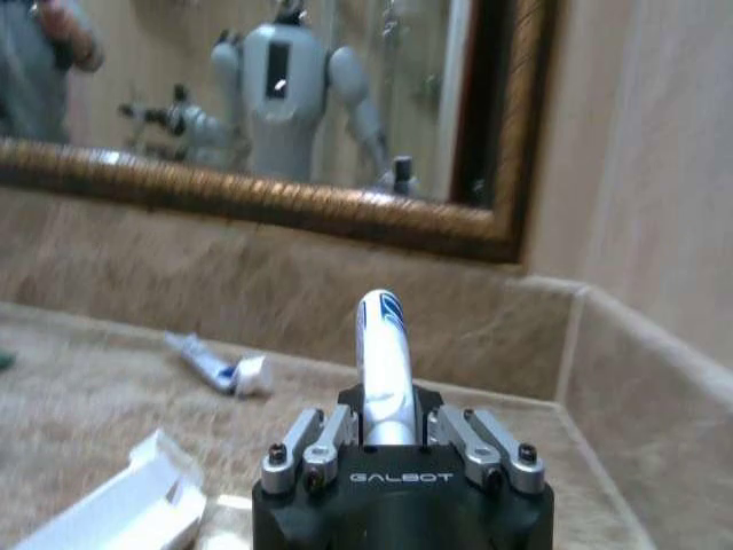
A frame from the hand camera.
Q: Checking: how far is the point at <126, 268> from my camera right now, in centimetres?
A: 50.7cm
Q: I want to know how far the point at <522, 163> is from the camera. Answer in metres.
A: 0.468m
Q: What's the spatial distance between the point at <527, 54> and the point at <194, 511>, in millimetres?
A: 497mm
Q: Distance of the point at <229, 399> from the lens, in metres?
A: 0.444m
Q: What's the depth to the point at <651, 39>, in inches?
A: 15.2in
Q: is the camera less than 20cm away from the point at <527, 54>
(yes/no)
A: no
